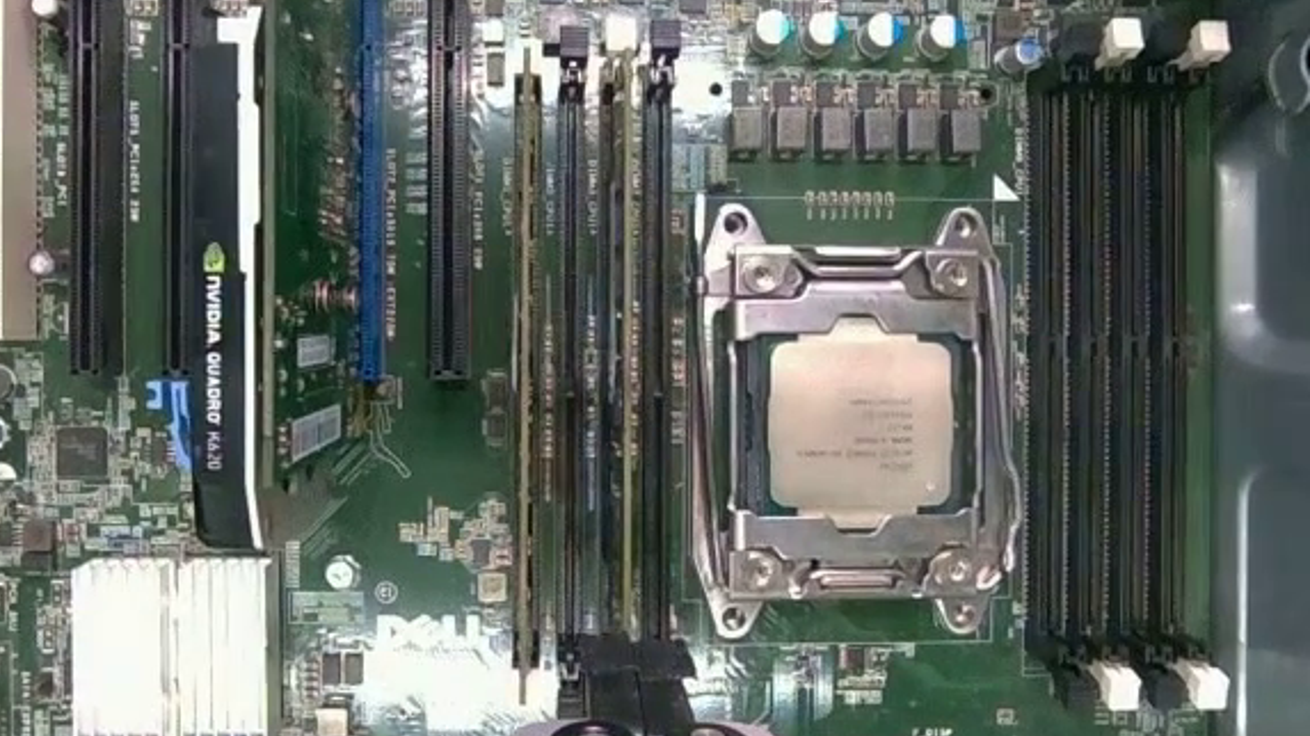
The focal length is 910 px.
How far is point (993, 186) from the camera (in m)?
0.22
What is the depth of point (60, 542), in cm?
21.2
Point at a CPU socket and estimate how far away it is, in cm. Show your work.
Location: (849, 410)
Edges: (856, 248), (856, 597)
Span in pixels = 597 − 248 = 349 px
True span ≈ 8.3 cm
Depth = focal length × true span ÷ span in pixels = 910 × 8.3 ÷ 349 = 21.6 cm
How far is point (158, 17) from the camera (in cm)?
21.3
